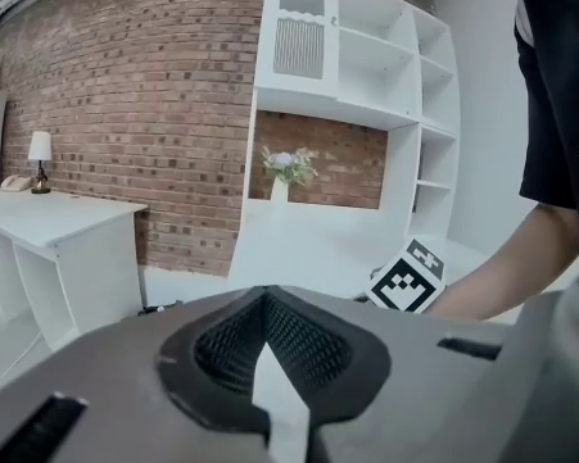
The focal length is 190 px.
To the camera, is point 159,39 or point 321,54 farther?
point 159,39

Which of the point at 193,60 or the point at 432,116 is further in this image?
the point at 432,116

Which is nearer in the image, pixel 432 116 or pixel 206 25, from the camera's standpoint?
pixel 206 25

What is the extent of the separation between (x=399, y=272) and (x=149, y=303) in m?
1.372

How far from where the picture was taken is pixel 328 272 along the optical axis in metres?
0.483

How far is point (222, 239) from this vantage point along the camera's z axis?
100.5cm

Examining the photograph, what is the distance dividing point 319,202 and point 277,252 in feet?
1.838

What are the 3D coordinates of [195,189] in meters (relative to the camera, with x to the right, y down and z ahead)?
(-0.476, -0.206, 0.895)

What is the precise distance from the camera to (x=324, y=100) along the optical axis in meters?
0.616

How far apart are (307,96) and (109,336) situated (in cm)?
76.8

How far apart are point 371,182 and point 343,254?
2.139 feet

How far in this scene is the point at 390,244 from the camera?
0.721 m

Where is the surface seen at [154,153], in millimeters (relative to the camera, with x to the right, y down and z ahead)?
(-691, -383, 792)

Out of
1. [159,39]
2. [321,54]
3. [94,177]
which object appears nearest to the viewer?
[321,54]

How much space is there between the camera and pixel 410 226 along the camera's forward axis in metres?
1.020

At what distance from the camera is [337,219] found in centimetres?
92.2

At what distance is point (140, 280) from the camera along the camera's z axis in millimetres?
989

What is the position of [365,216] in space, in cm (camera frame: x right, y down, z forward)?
(38.0, -6.9, 95.7)

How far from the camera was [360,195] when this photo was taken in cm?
106.9

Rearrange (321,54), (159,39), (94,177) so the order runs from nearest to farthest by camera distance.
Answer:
1. (321,54)
2. (159,39)
3. (94,177)

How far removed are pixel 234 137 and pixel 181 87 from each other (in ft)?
1.304

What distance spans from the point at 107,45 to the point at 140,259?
53.06 inches

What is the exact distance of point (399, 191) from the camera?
85.3 centimetres
